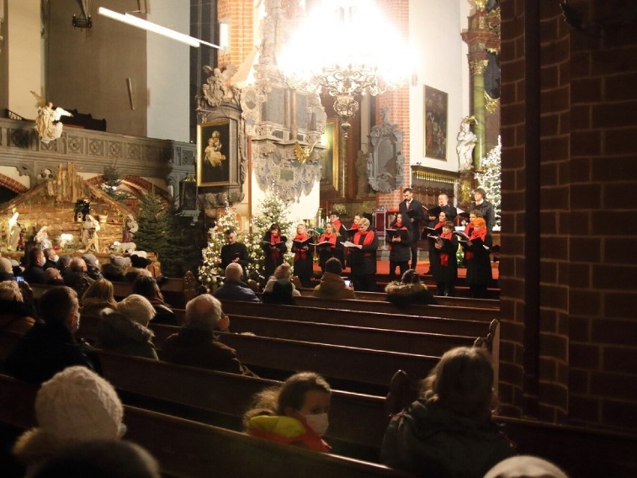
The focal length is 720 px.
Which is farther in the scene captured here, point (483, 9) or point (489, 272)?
point (483, 9)

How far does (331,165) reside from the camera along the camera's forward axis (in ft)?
69.0

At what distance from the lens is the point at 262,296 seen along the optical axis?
8.01 meters

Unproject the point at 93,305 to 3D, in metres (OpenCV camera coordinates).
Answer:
(-1.81, 0.54, 5.83)

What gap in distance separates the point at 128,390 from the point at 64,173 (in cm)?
1423

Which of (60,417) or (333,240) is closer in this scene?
(60,417)

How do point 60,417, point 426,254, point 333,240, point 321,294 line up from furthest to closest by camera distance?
1. point 426,254
2. point 333,240
3. point 321,294
4. point 60,417

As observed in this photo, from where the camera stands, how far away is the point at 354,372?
16.2 feet

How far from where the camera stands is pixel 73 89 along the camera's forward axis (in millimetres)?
23125

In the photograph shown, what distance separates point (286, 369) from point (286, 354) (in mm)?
112

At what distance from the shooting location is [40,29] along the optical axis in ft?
74.4

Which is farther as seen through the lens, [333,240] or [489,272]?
[333,240]

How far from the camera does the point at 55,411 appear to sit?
1.96 metres

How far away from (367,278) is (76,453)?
10.8 m

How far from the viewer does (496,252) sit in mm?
11684

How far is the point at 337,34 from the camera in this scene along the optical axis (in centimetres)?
1254

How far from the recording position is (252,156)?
14.9 meters

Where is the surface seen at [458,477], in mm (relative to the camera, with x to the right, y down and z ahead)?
(439, 750, 2279)

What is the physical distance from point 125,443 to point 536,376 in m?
2.92

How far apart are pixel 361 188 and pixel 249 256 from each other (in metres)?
7.70

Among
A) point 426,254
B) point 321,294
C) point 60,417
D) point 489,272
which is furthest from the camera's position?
point 426,254

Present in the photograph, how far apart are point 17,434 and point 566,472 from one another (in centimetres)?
257

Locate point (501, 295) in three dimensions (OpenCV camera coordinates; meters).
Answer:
(0.99, 0.31, 3.93)
